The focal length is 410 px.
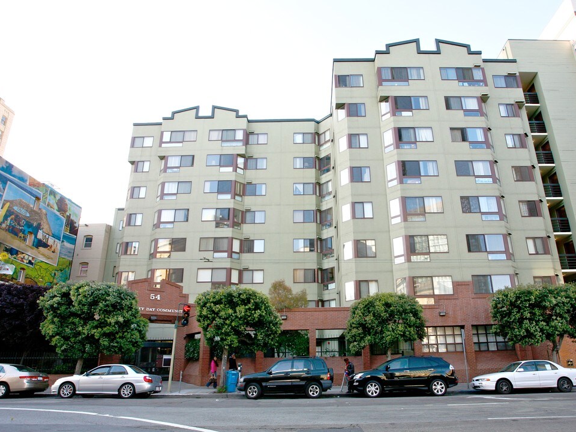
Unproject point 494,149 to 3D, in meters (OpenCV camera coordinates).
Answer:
(17.04, -5.49, 33.13)

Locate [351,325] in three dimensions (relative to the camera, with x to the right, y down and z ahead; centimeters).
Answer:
(357, 613, 2300)

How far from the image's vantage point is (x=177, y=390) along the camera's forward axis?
2269cm

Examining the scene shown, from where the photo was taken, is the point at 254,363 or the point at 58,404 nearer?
the point at 58,404

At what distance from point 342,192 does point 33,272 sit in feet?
99.9

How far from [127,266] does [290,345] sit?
19.3 m

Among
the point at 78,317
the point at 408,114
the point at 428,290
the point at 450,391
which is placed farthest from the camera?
the point at 408,114

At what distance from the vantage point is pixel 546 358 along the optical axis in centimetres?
2402

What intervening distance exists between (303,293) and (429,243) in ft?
33.6

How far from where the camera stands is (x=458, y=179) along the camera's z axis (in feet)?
103

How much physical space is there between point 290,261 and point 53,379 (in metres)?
19.1

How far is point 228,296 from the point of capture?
22.5 meters

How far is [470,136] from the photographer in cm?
3284

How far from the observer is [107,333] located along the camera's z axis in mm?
23176

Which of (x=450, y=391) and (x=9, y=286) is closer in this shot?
(x=450, y=391)

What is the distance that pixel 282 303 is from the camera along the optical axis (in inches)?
1168

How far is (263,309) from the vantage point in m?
22.5

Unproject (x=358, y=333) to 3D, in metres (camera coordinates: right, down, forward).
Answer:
(3.90, 6.45, 22.57)

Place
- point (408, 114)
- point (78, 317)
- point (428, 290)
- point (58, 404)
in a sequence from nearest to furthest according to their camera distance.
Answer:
point (58, 404) < point (78, 317) < point (428, 290) < point (408, 114)

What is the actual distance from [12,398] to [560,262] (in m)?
35.6

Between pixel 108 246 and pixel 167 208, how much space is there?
12.6 m

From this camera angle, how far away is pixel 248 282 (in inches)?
1439
